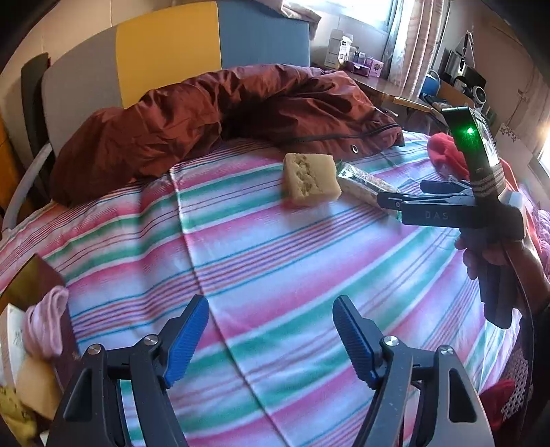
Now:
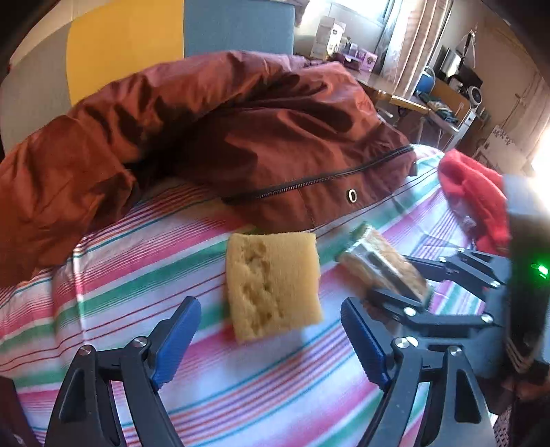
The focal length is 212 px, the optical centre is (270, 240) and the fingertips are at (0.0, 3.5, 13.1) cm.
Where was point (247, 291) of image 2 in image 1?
[298, 174]
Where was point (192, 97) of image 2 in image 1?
[260, 87]
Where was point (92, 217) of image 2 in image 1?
[191, 148]
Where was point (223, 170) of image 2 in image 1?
[278, 128]
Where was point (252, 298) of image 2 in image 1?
[301, 177]
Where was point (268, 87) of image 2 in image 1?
[300, 86]
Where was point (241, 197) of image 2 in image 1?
[289, 142]
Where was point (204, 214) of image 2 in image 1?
[264, 154]
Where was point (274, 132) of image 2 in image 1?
[306, 110]
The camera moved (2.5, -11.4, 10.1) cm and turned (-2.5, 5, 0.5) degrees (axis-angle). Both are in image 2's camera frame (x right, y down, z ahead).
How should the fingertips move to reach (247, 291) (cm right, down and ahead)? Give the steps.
Same point in image 1: (298, 174)
Lens distortion: small
Corrected for the turn = (298, 174) rotated by (2.5, -5, -0.5) degrees = (279, 164)
Disparity in y = 164 - 291 = -127 px
Pixels from centre = 164 - 240 = -76 px
Depth = (focal length × move down - pixels from centre × move ahead) / disparity = (212 × (-11.4) - (-76) × 10.1) / (-127) = (-2416.8 - (-767.6)) / (-127) = -1649.2 / (-127) = 13.0 cm
Right of the camera = (x - centre x) × depth / focal length = (247 - 270) × 13.0 / 212 = -1.4 cm
Down from the camera = (y - centre y) × depth / focal length = (291 - 240) × 13.0 / 212 = 3.1 cm
Offset = (right, down, depth) - fingertips = (-1.4, 3.1, 13.0) - (0.0, 3.5, 13.1) = (-1.4, -0.4, -0.1) cm
Between the fingers? yes
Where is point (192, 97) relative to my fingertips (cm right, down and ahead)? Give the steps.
Same point in image 1: (260, 87)
Lens distortion: too large to triangulate
Depth by eye ≈ 13.3 cm
Right of the camera ≈ -6.2 cm
Down from the camera ≈ -11.5 cm
Offset = (right, down, depth) - fingertips = (-6.2, -11.5, 13.3) - (0.0, 3.5, 13.1) = (-6.2, -15.0, 0.2) cm
Between the fingers? no
